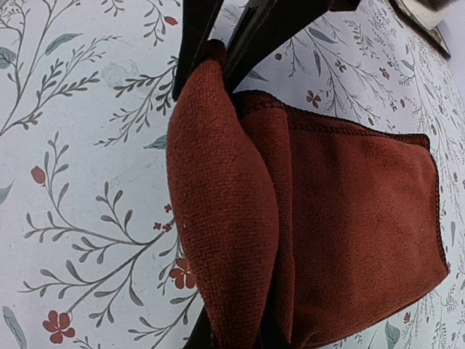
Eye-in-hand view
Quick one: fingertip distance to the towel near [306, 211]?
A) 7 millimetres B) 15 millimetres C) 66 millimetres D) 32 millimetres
C
